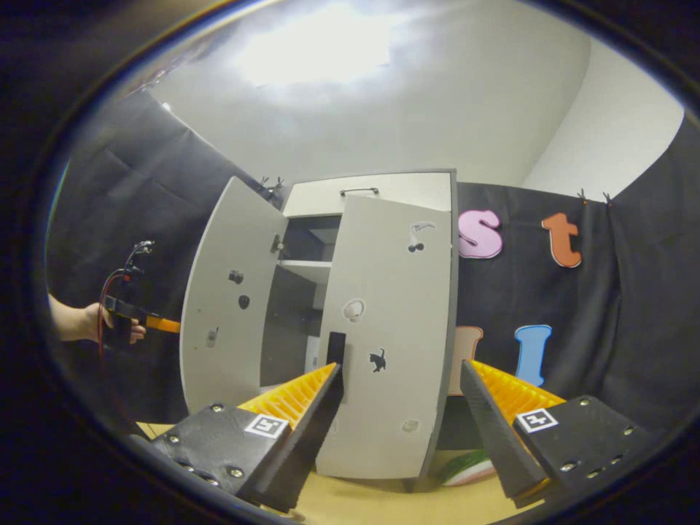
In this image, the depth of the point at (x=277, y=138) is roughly 170.4cm.
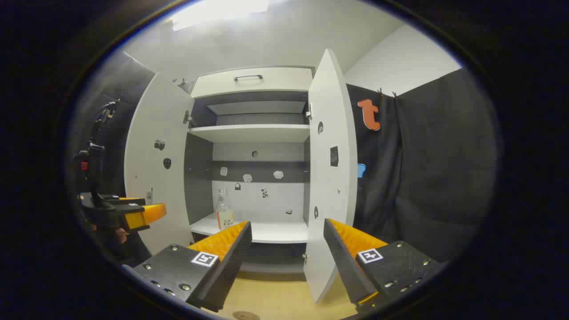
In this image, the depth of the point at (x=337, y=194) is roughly 23.5cm.
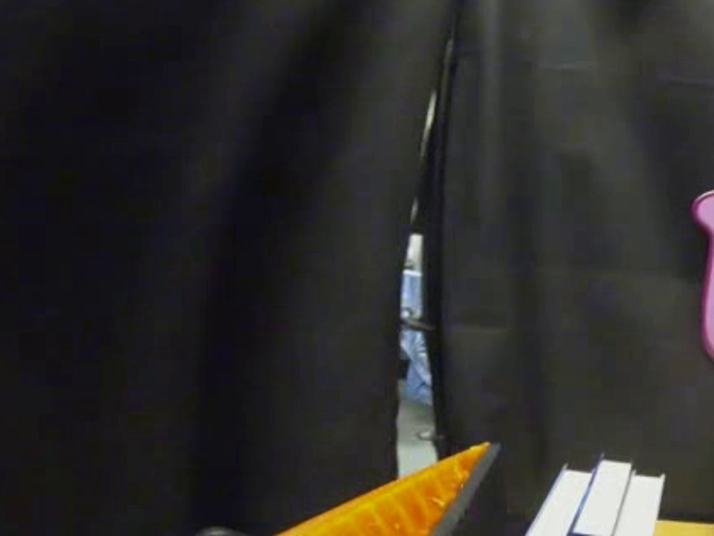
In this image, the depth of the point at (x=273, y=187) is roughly 54.6cm.
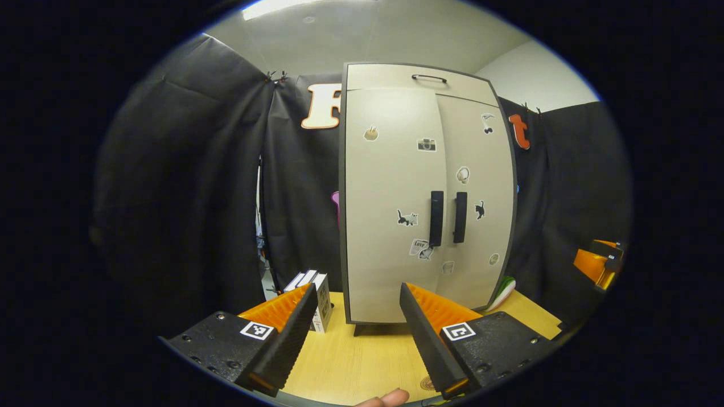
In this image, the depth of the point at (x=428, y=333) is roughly 6.8cm.
